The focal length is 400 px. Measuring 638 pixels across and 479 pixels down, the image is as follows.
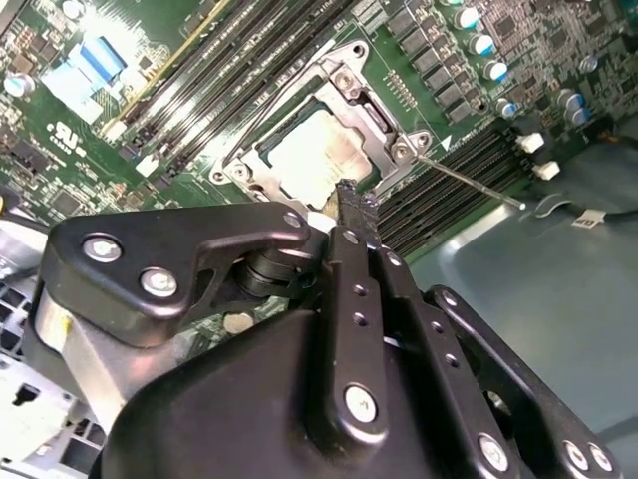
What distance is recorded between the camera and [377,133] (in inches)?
7.70

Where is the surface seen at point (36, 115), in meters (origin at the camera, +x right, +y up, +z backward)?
(-0.136, 0.059, -0.190)

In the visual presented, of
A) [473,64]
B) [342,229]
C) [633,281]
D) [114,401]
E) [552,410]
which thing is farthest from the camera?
[473,64]

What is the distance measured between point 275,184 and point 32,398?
151mm

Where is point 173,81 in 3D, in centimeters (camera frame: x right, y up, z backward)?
(-6.6, 7.2, -18.2)

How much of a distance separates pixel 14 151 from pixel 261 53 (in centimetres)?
13.6

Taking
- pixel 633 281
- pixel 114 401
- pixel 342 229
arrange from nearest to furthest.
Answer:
pixel 114 401, pixel 342 229, pixel 633 281

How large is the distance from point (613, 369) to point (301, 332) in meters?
0.129

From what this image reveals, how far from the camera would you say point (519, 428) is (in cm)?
8.8

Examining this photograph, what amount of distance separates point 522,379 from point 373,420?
0.054 meters

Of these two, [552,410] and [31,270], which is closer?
[552,410]

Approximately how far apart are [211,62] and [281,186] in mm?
67

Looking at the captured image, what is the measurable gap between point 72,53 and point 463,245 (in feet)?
0.731

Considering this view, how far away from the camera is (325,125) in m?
0.191

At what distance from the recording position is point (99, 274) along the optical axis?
2.58 inches

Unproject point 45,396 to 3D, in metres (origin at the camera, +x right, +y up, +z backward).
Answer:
(-0.125, -0.073, -0.179)

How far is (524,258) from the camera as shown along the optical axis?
0.199 metres

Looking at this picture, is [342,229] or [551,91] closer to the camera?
[342,229]

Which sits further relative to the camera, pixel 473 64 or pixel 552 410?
pixel 473 64

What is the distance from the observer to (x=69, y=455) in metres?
0.222

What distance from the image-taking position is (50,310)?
72mm

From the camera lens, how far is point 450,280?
221 mm

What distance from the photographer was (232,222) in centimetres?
9.8
